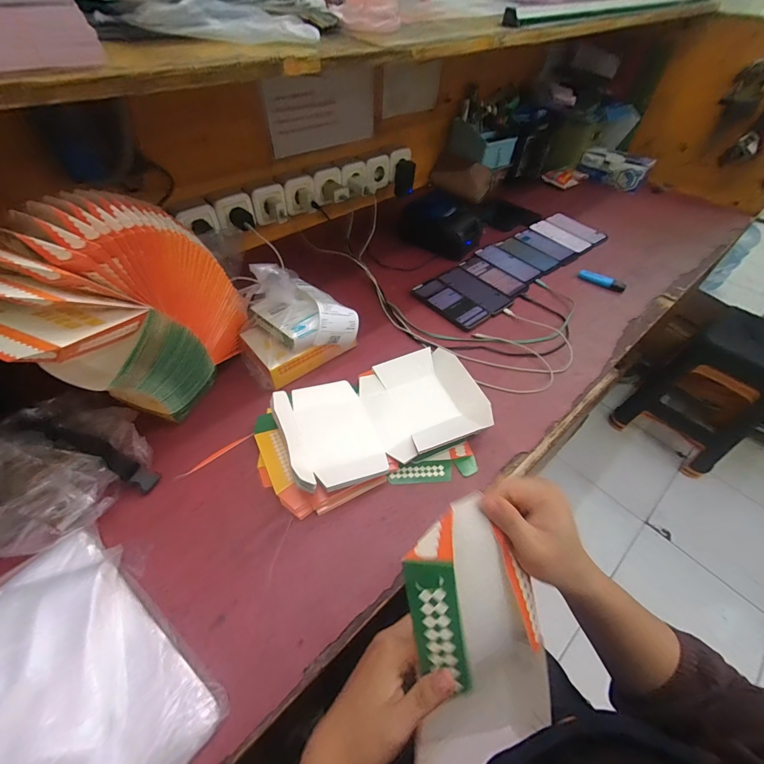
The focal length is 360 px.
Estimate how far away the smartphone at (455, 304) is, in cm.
76.8
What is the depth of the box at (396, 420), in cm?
55.1
